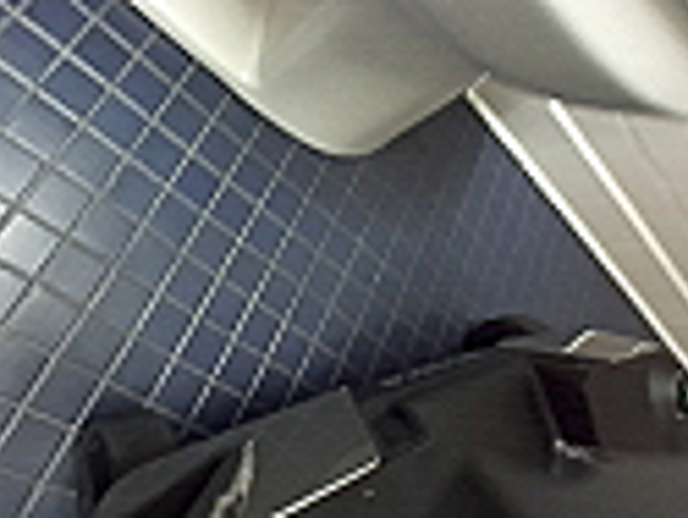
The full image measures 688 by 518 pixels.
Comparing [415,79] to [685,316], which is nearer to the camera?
[415,79]

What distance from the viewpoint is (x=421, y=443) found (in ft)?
1.35

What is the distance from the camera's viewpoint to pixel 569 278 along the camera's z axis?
1.00 m

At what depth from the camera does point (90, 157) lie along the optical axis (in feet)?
1.62

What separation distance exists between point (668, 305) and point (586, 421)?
0.86m

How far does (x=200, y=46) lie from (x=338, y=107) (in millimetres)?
176

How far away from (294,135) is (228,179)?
0.376ft

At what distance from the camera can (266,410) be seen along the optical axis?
0.57m

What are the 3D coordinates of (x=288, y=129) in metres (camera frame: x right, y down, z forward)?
(-0.071, -0.165, 0.630)

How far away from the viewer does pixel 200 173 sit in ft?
1.85

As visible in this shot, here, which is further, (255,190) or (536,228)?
(536,228)

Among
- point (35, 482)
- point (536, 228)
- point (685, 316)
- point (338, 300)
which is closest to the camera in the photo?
point (35, 482)

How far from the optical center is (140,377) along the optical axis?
0.49 metres

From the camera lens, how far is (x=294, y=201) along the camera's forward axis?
2.085 feet

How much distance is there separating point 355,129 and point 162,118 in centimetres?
23.2

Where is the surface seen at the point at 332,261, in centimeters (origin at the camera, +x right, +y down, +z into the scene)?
(-1.6, 0.4, 66.0)

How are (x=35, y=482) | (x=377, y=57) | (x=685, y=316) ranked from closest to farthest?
(x=35, y=482) → (x=377, y=57) → (x=685, y=316)

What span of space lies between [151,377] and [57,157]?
0.800 ft

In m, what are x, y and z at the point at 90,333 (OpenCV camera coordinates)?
(-0.252, 0.074, 0.471)

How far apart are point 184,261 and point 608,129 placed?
2.412 ft

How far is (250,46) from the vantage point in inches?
23.88

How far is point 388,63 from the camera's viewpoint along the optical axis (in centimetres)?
54.0

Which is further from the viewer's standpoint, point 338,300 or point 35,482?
point 338,300
